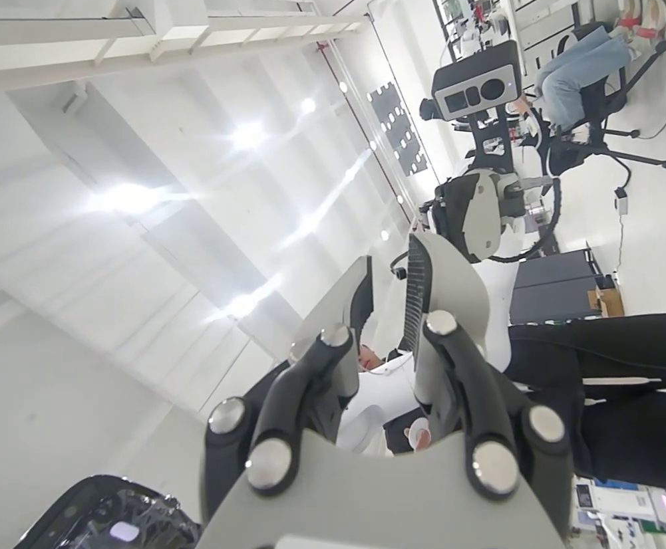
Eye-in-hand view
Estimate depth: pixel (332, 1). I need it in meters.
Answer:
5.759
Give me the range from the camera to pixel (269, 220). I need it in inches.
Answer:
214.5
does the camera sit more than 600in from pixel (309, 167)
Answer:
no
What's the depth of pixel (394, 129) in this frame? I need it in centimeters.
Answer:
668.2
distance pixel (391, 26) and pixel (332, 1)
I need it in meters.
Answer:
1.334
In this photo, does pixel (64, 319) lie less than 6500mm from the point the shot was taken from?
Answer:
yes
